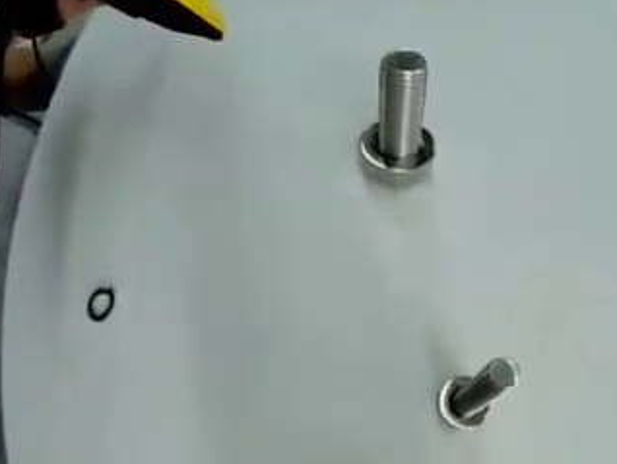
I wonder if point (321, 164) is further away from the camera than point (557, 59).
no
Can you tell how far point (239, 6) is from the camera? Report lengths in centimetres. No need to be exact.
34 centimetres
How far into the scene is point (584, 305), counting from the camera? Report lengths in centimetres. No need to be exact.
15 centimetres
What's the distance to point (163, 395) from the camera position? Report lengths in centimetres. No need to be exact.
16 centimetres
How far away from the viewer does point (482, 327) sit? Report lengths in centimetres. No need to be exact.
15 centimetres
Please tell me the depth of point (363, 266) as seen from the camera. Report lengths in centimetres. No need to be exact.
18 centimetres
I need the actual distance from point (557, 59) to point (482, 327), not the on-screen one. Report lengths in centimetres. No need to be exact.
23 centimetres
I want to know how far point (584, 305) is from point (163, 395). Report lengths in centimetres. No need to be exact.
19 centimetres
